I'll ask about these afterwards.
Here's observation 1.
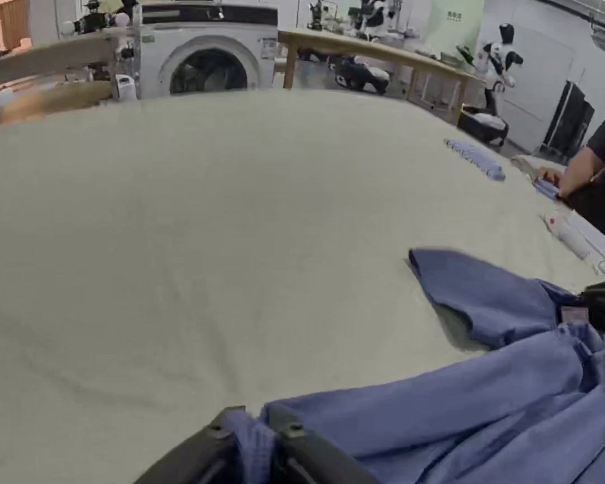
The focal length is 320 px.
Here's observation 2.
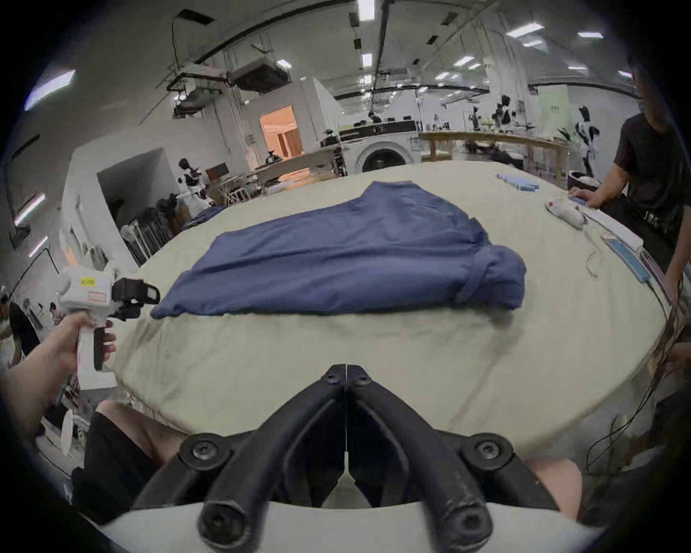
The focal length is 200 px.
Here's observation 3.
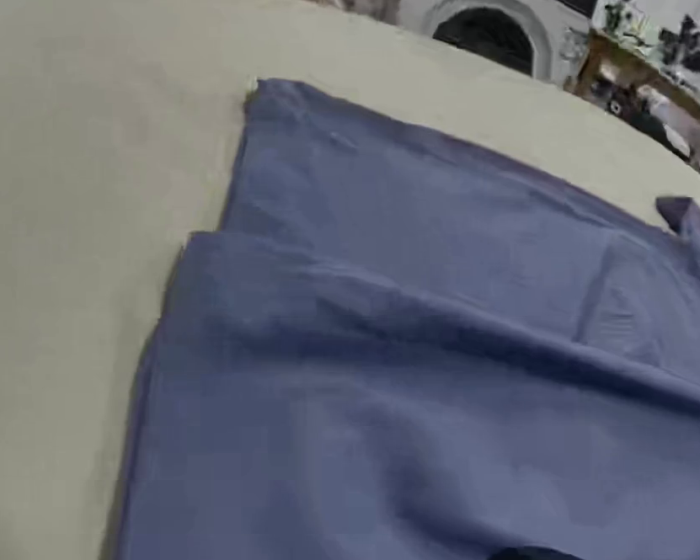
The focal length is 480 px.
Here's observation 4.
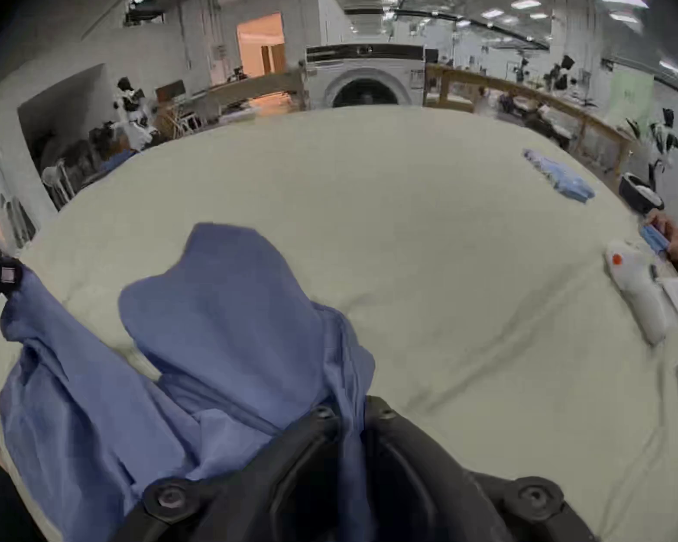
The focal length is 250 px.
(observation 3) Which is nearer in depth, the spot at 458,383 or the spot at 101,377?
The spot at 101,377.
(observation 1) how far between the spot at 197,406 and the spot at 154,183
11.8 inches.
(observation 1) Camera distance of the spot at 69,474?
4.6 inches.
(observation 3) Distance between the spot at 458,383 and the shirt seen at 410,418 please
1.3 inches.
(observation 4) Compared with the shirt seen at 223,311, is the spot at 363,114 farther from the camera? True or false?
True.
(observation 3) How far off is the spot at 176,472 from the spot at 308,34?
23.2 inches.
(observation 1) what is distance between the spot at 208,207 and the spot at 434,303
10.6 inches.
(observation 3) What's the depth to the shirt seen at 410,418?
6.8 inches.
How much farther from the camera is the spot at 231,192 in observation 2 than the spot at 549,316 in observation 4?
144.1 inches.
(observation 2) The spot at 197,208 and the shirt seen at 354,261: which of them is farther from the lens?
The spot at 197,208.
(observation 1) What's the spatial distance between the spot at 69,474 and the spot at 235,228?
10.7 inches.
